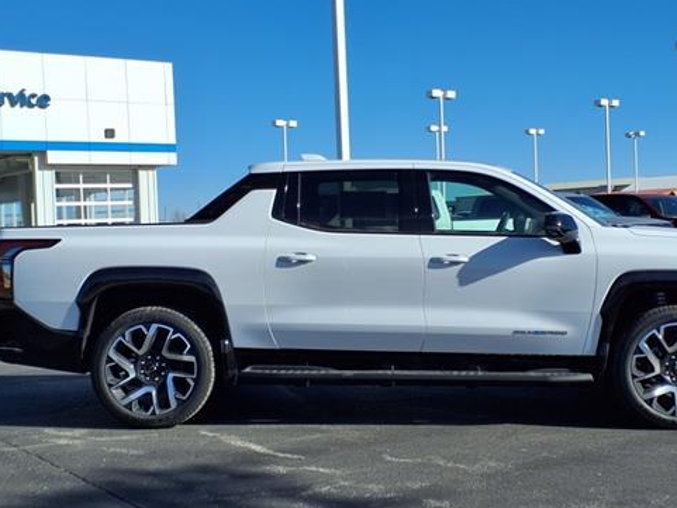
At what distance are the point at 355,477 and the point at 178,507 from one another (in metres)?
1.03

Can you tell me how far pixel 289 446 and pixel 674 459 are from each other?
2451 millimetres

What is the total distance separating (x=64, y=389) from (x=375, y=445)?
3652 millimetres

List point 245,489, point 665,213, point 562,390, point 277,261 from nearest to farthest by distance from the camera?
point 245,489 → point 277,261 → point 562,390 → point 665,213

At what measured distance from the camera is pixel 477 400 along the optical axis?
701cm

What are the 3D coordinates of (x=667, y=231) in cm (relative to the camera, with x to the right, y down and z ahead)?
(230, -16, 589)

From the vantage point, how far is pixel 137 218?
31069 millimetres

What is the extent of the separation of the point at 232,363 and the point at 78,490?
142 cm

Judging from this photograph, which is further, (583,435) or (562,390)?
(562,390)

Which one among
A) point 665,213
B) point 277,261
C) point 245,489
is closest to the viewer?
point 245,489

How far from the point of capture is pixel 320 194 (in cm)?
618

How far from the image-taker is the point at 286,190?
6.20 metres

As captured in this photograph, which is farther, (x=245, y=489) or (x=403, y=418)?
(x=403, y=418)

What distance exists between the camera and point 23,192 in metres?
31.8

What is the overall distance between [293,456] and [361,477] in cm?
64

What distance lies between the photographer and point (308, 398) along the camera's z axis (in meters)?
7.27

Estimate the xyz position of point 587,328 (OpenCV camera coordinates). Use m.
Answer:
(1.68, 0.50, 5.74)

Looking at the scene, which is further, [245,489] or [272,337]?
[272,337]

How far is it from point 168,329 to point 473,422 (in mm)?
2296

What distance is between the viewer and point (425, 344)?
5867mm

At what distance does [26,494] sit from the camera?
505 cm

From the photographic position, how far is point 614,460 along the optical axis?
517 cm

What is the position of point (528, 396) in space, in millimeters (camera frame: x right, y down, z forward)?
(1584, 1185, 7131)
